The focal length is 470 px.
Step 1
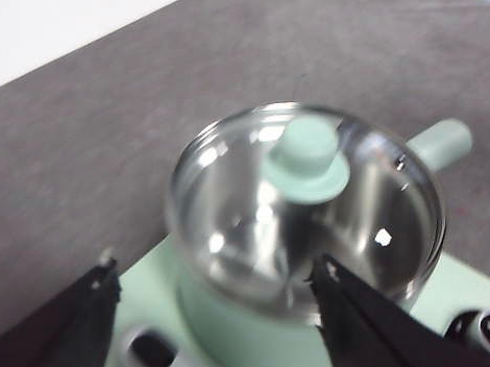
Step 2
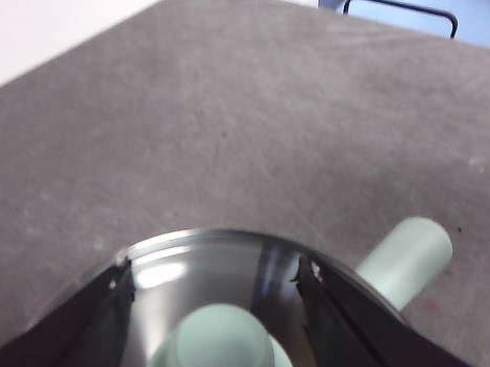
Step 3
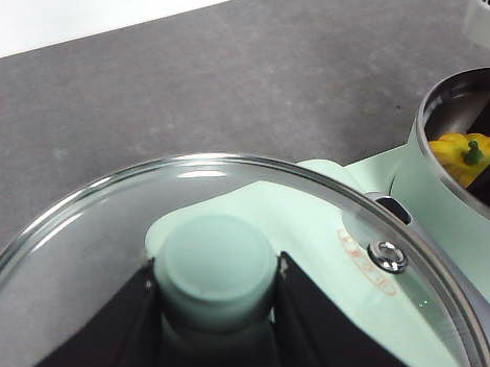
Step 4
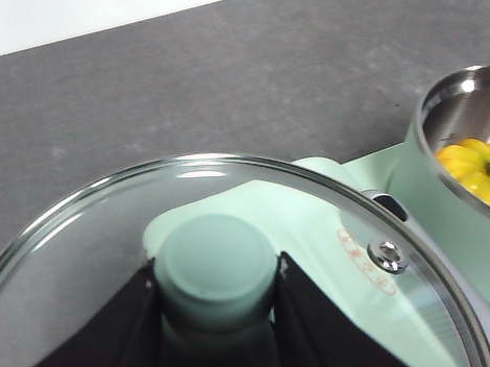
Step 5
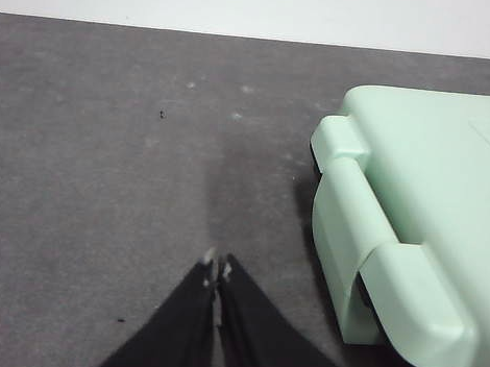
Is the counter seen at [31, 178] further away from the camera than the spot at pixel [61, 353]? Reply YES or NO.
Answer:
YES.
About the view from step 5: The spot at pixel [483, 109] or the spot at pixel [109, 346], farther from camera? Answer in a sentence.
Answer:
That would be the spot at pixel [483, 109].
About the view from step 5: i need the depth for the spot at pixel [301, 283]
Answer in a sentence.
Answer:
It's about 0.296 m away.
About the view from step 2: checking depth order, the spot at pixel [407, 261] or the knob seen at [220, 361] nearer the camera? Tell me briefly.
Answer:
The knob seen at [220, 361], by the look of it.
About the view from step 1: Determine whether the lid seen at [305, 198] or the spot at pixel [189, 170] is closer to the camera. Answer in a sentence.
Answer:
The lid seen at [305, 198] is the nearer one.
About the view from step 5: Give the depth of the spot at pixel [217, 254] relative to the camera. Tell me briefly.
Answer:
About 0.289 m.
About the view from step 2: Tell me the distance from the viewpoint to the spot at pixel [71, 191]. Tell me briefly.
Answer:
About 0.444 m from the camera.
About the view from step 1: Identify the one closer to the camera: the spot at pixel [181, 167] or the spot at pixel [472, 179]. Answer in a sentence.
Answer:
The spot at pixel [181, 167] is closer.
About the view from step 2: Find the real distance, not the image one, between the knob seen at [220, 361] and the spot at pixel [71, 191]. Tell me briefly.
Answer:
Straight line: 0.348 m.
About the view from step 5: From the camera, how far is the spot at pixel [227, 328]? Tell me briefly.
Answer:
0.103 m.
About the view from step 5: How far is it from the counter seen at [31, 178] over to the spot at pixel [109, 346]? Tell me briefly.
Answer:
Around 0.157 m.
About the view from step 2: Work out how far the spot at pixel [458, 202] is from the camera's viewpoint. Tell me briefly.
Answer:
Maybe 0.455 m.
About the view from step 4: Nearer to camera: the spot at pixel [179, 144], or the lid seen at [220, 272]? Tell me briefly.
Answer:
The lid seen at [220, 272], it seems.
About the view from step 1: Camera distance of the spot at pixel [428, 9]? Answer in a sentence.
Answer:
I'd say 0.756 m.
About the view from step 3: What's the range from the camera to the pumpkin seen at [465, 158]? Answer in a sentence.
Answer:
That's 0.338 m.
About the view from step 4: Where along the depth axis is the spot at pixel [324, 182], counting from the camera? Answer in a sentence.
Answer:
It's about 0.185 m away.
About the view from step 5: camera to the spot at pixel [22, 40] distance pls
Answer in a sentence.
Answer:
It's about 0.562 m away.
